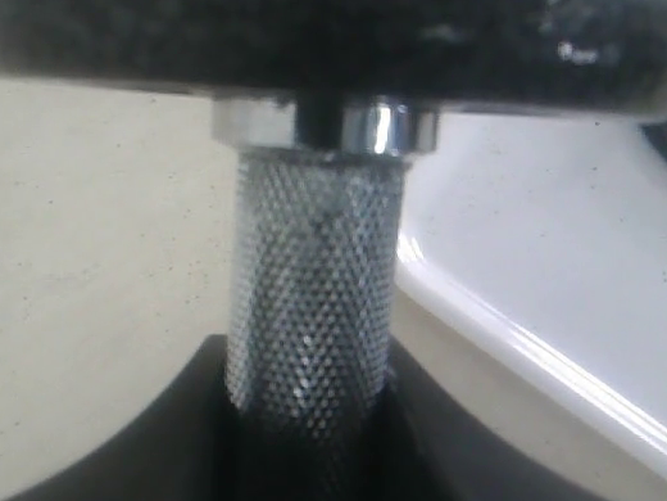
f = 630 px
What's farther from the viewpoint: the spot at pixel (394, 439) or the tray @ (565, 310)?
That's the tray @ (565, 310).
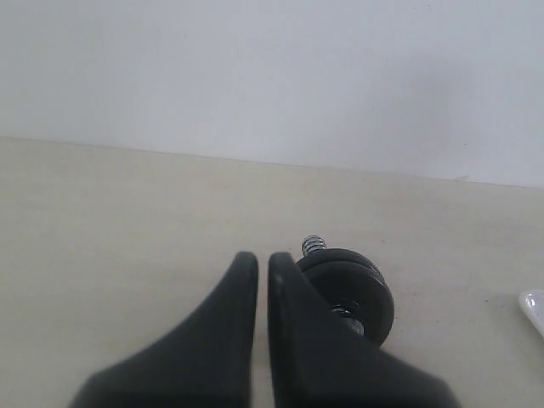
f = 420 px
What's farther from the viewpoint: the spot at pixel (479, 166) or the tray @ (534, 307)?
That's the spot at pixel (479, 166).
